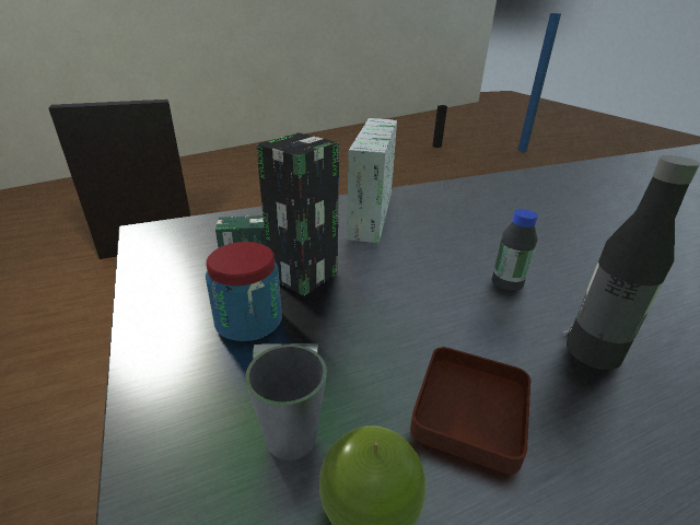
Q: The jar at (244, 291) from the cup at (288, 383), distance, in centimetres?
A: Best guess: 11.9 centimetres.
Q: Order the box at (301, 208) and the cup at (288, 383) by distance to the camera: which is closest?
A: The closer one is the cup.
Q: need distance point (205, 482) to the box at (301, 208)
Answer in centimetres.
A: Looks like 30.1 centimetres.
